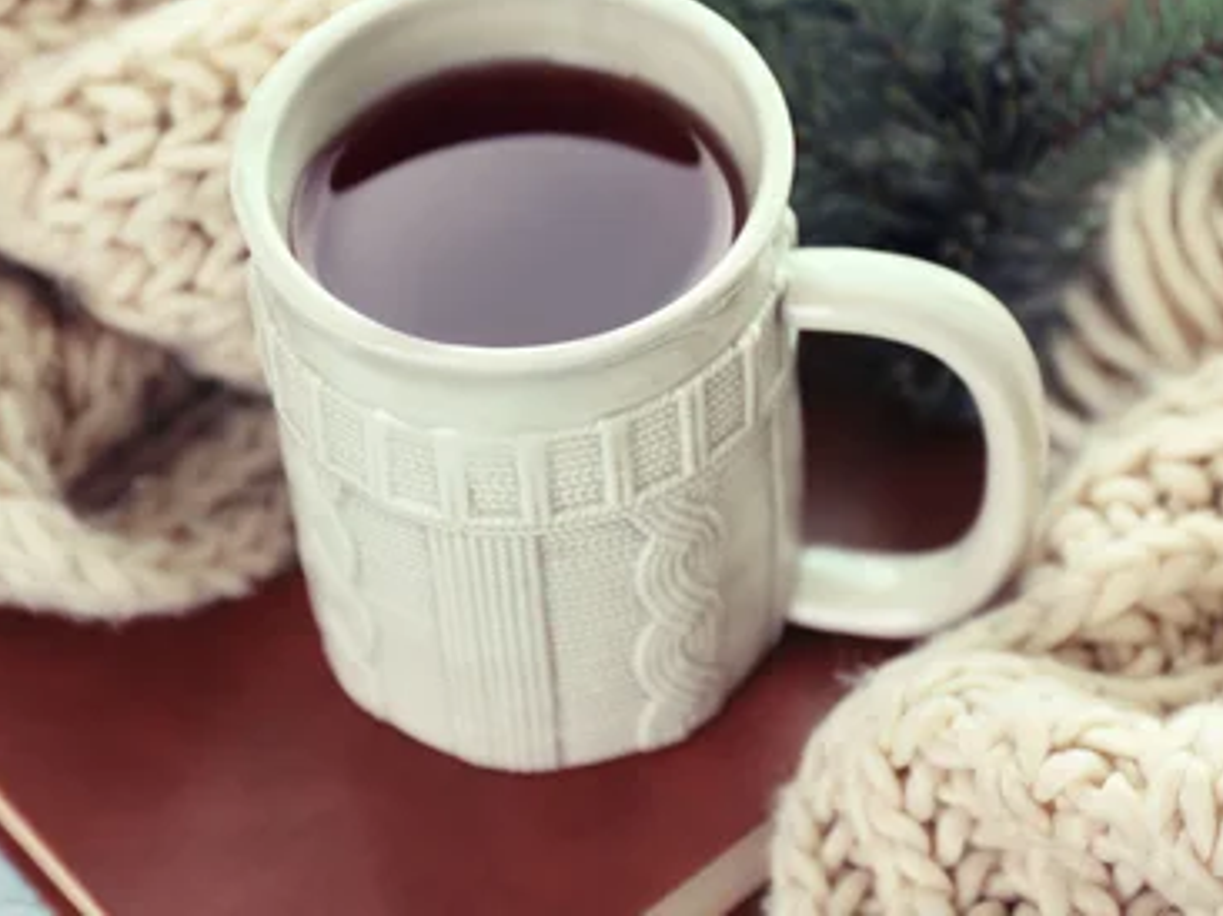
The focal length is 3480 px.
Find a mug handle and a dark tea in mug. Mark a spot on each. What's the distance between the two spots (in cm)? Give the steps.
Mug handle: pixel (1004, 429), depth ~ 56.5 cm
Dark tea in mug: pixel (516, 205), depth ~ 57.9 cm
Gap in the image plane ~ 8.8 cm
Depth gap = 57.9 - 56.5 = 1.4 cm
Distance = sqrt(gap in the image plane**2 + depth gap**2) = sqrt(8.8**2 + 1.4**2) = 8.9 cm
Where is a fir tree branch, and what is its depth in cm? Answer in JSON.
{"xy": [1211, 35], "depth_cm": 58.8}
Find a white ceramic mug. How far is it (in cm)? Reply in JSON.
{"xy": [603, 439], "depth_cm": 53.4}
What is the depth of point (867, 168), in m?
0.625
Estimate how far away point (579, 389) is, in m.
0.525
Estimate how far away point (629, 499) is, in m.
0.545
